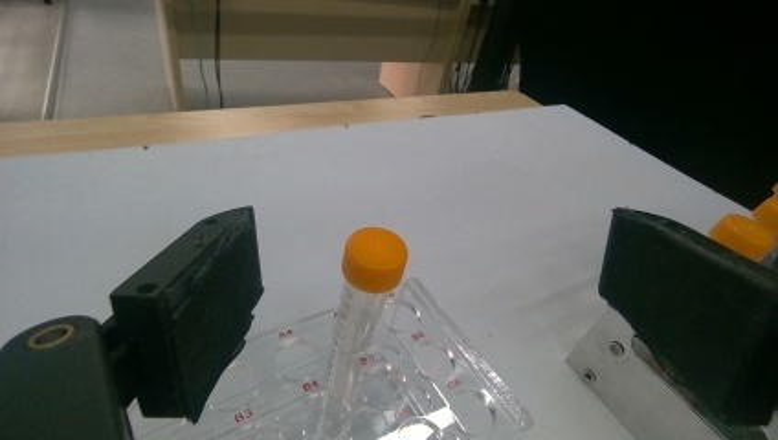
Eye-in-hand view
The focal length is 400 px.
Q: The orange cap @ <377, 252> — how wide is it in reality? Tell me briefly.
A: Probably around 0.8 inches.
